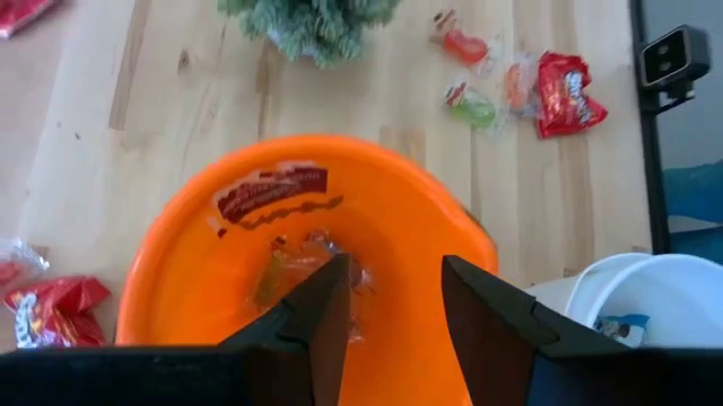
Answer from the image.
Input: To tow the red candy packet seen at (x=573, y=112) closer to the centre of the photo, which side of it should the rope be tied to, left or right?
Output: left
Input: Pushing the red candy packet seen at (x=573, y=112) rightward: does that bring it nearer the image centre?
Output: no
